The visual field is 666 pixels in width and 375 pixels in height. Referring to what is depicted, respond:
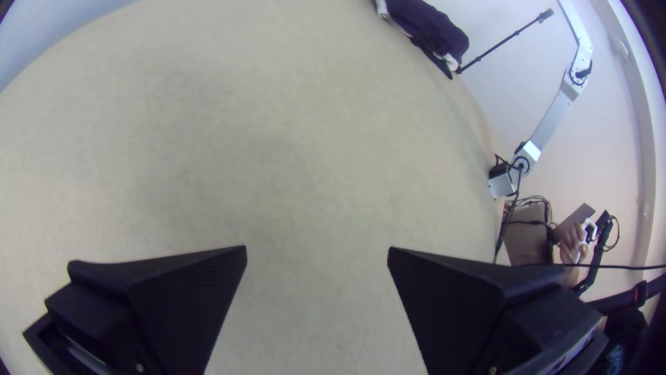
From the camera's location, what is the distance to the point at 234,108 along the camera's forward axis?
22.5cm

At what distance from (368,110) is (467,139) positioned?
1.051 ft

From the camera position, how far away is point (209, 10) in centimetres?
24.5

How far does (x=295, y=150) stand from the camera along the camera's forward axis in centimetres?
24.4

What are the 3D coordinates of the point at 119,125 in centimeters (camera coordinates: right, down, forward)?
(-18.7, -6.4, 16.4)

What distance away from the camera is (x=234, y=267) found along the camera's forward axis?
0.094 m

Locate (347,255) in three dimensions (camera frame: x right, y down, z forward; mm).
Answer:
(32, 64, 237)

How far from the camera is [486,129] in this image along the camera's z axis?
0.582 m

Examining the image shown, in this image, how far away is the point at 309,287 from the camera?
0.687 ft

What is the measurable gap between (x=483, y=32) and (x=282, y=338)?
2.097m

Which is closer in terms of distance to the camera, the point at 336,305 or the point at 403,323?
the point at 336,305

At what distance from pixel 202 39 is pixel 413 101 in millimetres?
356

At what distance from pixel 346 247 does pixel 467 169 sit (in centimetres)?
35.2

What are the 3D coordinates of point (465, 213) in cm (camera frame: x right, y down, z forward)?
(27.0, 3.8, 37.1)

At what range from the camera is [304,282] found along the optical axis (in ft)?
0.684

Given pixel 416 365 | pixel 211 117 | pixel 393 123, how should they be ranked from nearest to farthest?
pixel 211 117 < pixel 416 365 < pixel 393 123

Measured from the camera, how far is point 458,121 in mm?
472

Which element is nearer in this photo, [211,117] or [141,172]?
[141,172]

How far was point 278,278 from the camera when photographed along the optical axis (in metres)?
0.199

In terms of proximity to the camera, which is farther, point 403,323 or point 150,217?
point 403,323

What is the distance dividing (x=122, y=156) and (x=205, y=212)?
0.097 meters

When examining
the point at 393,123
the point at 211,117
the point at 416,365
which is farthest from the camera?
the point at 393,123

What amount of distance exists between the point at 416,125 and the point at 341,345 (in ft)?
1.124
